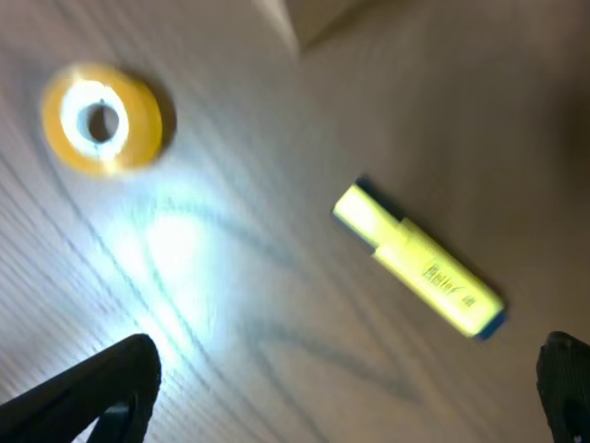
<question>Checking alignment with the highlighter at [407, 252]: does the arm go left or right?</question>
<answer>right</answer>
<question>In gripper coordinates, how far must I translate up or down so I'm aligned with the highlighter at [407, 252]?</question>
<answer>down: 0.036 m</answer>
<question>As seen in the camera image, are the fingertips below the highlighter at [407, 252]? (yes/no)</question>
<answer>yes</answer>
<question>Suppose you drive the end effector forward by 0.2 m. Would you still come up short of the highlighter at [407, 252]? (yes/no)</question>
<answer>no</answer>
